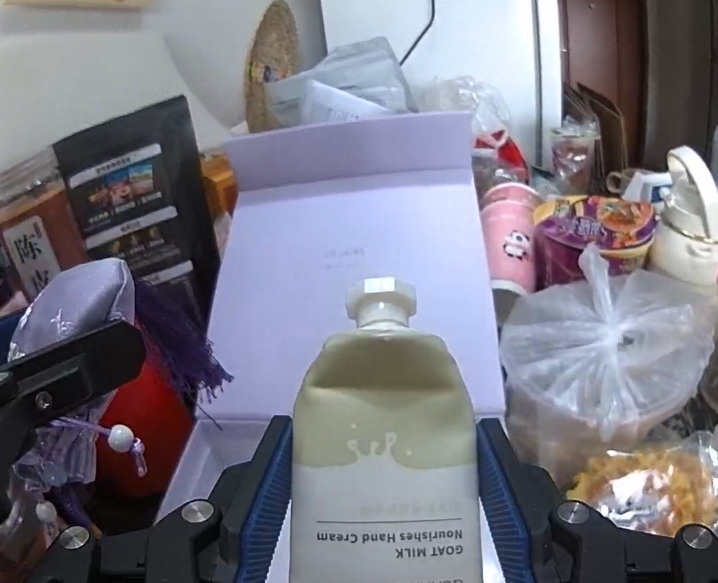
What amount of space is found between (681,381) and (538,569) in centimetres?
22.9

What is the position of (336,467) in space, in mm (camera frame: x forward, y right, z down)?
(101, -6, 43)

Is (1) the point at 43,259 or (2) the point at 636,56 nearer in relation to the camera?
(1) the point at 43,259

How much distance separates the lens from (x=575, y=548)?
0.062 meters

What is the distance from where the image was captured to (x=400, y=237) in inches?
13.67

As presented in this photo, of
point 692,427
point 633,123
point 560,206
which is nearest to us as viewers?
point 692,427

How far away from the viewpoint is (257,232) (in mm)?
378

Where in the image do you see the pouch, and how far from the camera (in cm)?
(62,317), 10.8 cm

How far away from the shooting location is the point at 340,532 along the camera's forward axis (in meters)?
0.092

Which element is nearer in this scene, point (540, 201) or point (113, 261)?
point (113, 261)

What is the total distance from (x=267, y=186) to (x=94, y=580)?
1.260 ft

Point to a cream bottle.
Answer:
(694, 225)

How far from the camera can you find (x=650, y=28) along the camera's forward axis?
93.65 inches

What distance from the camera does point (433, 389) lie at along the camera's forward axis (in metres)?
0.110

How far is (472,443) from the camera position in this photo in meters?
0.106

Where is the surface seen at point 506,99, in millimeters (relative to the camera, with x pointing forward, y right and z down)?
(820, 303, -407)

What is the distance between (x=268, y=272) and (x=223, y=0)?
0.614 m

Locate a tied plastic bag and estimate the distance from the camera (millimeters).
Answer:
(601, 352), 243 millimeters

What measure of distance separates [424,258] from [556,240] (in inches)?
5.77

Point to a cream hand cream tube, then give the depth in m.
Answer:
(385, 466), 0.101 m

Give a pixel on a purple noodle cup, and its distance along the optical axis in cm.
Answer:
[594,232], 37.2 cm

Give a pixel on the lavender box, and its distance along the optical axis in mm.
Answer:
(353, 225), 362 mm

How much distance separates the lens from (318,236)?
36.2cm
